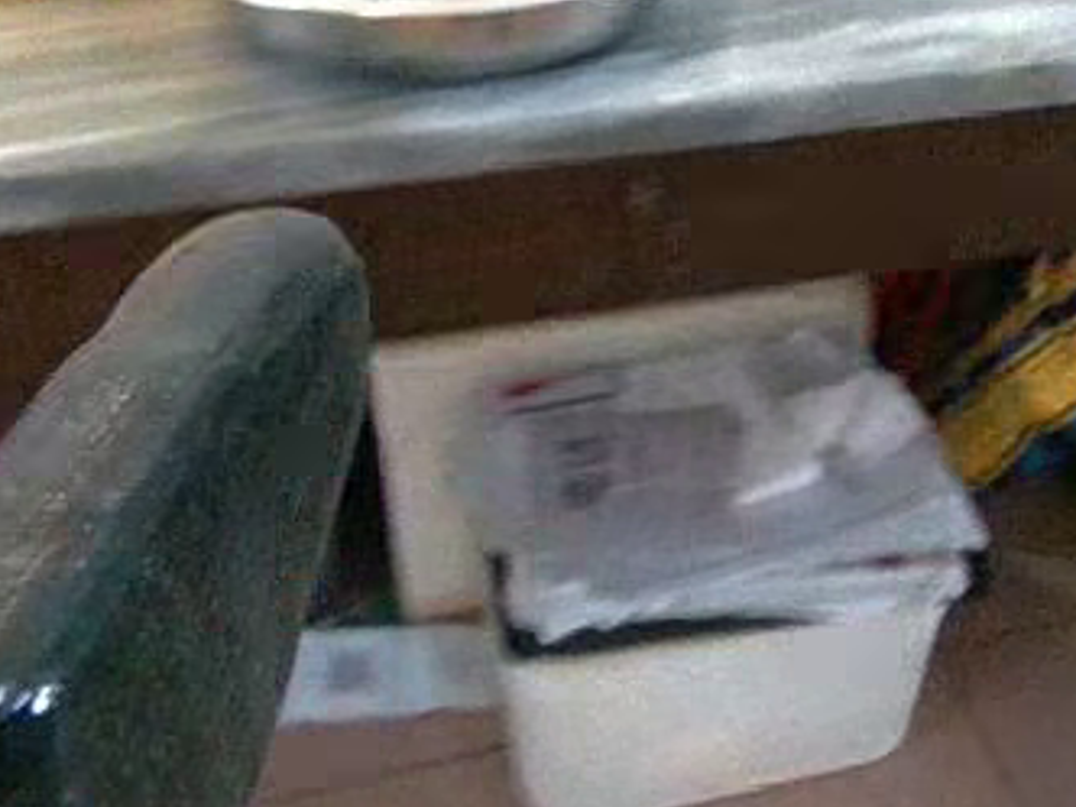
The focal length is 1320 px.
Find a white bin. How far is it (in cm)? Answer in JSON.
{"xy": [659, 727], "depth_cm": 89.8}
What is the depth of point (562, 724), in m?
0.867
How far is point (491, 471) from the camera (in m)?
0.887
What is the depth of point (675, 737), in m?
0.912
